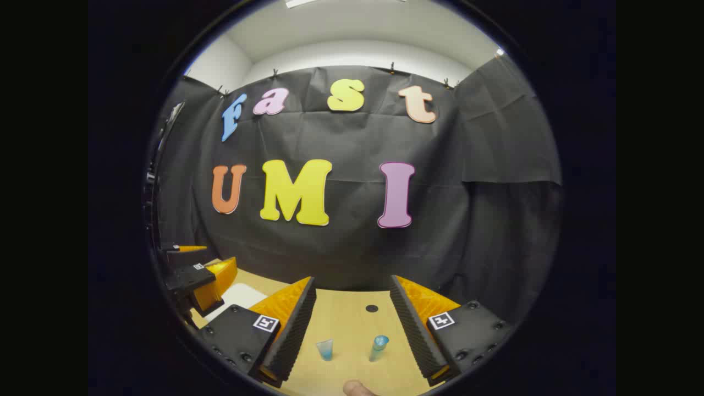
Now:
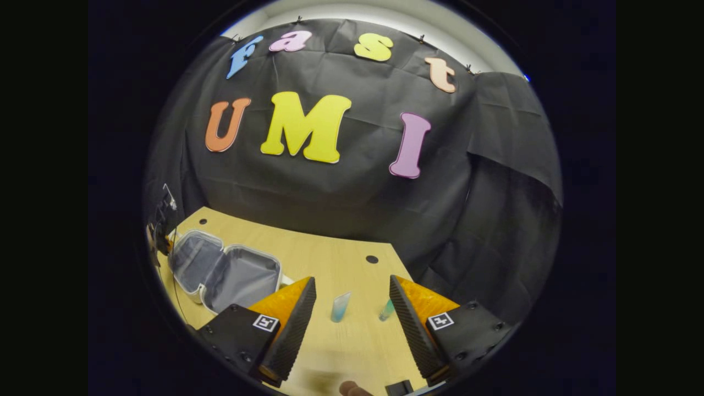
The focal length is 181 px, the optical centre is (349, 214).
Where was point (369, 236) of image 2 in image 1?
[370, 286]
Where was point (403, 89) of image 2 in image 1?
[381, 136]
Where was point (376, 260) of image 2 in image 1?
[376, 309]
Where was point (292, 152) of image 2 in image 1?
[287, 217]
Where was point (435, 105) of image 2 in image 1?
[417, 142]
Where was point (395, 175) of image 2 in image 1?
[385, 228]
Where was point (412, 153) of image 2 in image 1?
[399, 203]
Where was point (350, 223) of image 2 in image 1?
[350, 277]
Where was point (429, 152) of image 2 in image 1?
[419, 195]
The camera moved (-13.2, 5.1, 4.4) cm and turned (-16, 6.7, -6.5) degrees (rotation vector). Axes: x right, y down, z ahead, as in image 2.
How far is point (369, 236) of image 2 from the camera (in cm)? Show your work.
Same point in image 1: (370, 286)
Lens distortion: too large to triangulate
Depth by eye ≈ 92.9 cm
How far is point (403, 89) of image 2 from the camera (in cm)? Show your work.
Same point in image 1: (381, 136)
Lens distortion: too large to triangulate
Depth by eye ≈ 62.4 cm
